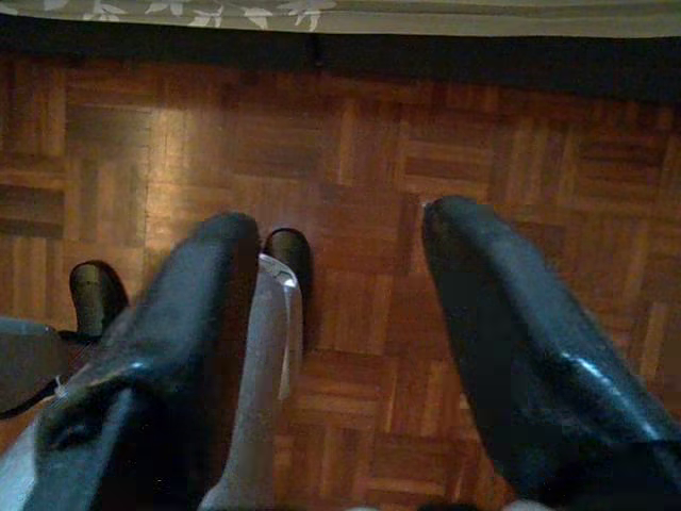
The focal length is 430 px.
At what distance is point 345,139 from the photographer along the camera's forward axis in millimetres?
646

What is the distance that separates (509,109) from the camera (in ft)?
2.108

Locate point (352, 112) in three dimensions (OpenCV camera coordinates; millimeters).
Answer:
(20, -206, 641)

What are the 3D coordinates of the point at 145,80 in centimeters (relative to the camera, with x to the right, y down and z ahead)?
(-29.0, -25.3, 63.5)

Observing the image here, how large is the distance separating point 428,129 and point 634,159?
0.324m

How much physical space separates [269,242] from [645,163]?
1.940 feet

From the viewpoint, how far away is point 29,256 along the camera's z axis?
665 mm

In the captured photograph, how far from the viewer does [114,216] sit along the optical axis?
0.657m

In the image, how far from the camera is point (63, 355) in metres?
0.480

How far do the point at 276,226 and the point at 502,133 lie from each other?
1.227ft

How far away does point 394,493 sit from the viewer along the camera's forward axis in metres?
0.715

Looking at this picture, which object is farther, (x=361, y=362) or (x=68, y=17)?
(x=361, y=362)

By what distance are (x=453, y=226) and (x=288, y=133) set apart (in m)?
0.594

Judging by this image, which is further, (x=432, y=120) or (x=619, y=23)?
(x=432, y=120)

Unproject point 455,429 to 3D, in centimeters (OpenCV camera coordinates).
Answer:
(19.2, 29.7, 70.2)

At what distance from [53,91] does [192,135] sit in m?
0.216

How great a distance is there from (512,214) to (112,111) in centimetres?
63.1

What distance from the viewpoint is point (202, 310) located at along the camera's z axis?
0.061m

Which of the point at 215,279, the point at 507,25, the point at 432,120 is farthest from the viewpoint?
the point at 432,120

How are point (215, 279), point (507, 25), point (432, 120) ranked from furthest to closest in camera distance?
point (432, 120)
point (507, 25)
point (215, 279)

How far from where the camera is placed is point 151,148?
64.7cm

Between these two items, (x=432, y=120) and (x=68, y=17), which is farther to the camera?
(x=432, y=120)

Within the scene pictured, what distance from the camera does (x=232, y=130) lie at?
2.110ft
